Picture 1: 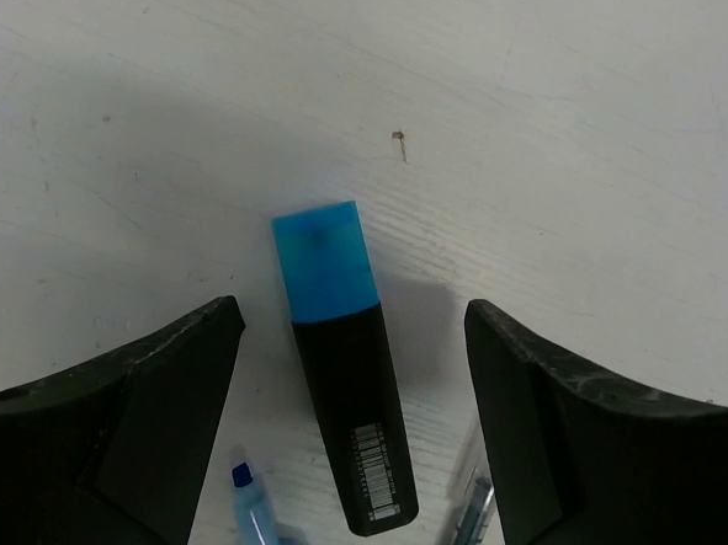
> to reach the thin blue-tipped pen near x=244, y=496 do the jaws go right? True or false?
false
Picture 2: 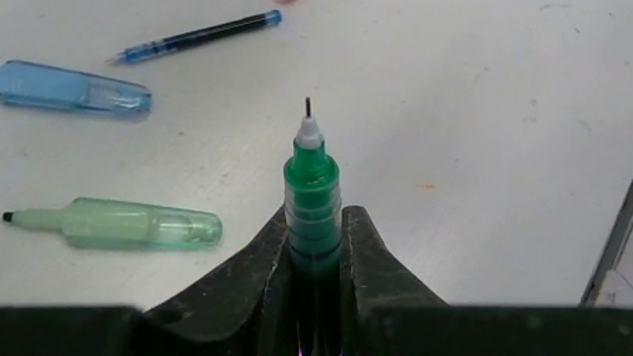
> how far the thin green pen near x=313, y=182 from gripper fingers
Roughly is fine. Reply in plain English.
6cm in a straight line.
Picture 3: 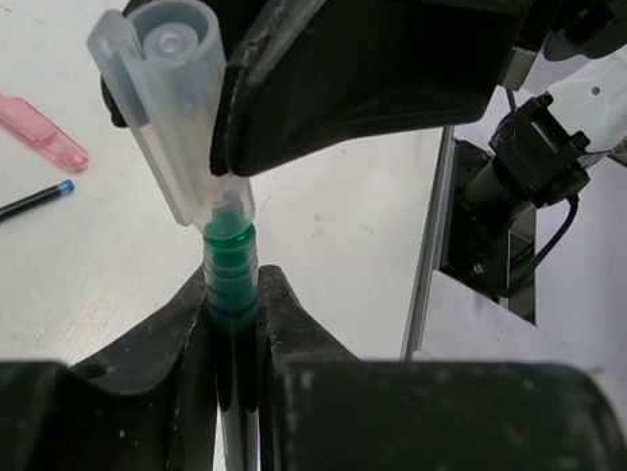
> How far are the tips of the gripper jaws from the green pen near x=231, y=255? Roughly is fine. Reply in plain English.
Looks like 6cm.
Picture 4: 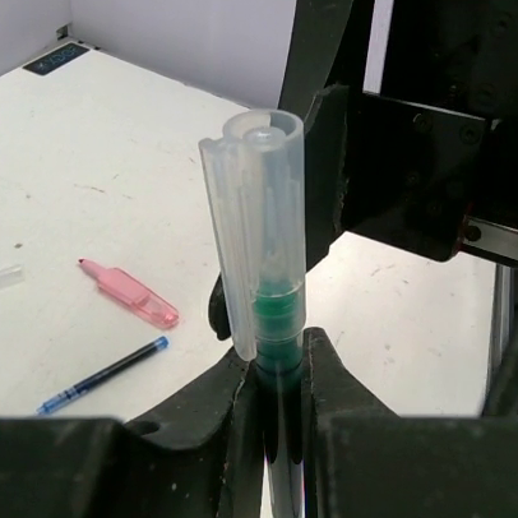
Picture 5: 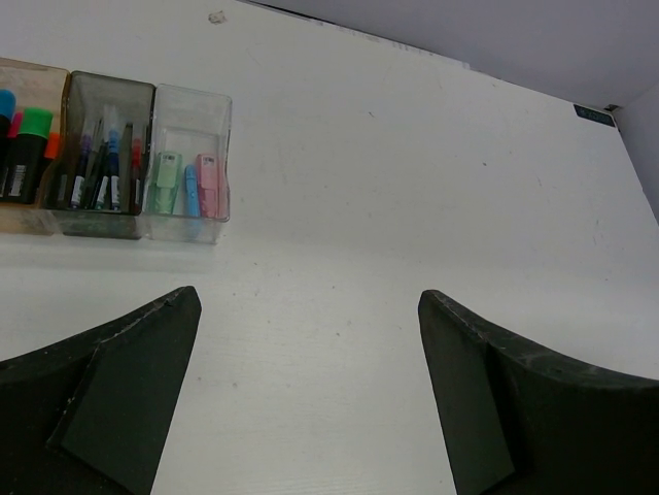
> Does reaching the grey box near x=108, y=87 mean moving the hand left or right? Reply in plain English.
Left, that's it.
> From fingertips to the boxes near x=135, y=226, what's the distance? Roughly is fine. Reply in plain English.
Around 30cm to the boxes near x=135, y=226.
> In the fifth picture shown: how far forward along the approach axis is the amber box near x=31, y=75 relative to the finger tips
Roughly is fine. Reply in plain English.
31cm in the pointing direction.
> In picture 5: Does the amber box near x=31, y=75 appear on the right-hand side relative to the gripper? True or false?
false
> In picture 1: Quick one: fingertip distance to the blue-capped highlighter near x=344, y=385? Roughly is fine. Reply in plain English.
2cm from the fingertips.
